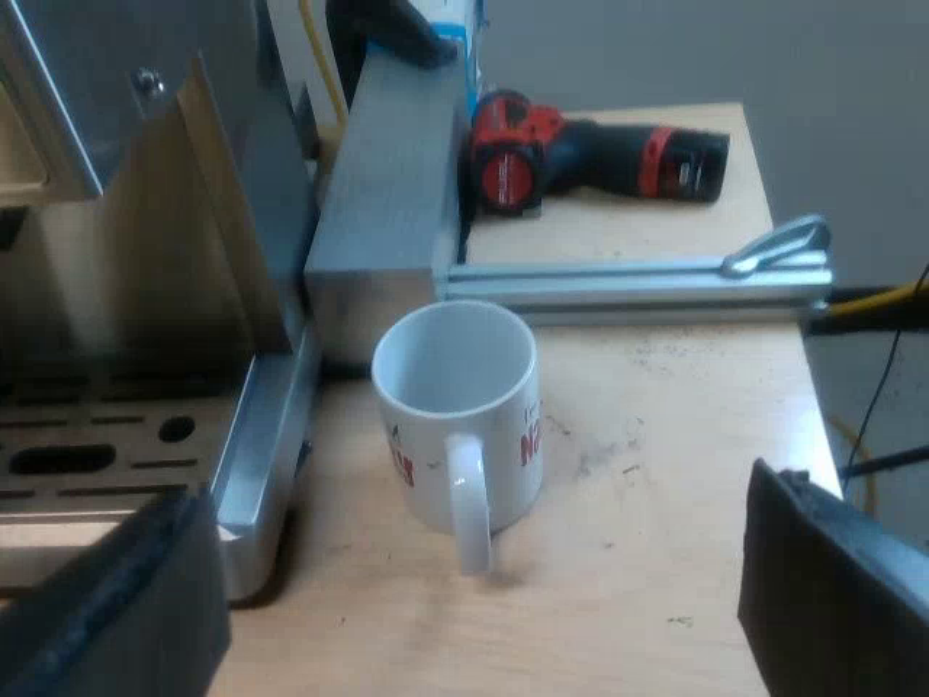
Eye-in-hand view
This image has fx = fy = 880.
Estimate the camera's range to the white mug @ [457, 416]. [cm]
Close to 40.3 cm.
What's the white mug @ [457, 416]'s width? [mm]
About 75 mm across.
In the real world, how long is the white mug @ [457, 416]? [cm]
It comes to about 13.7 cm.
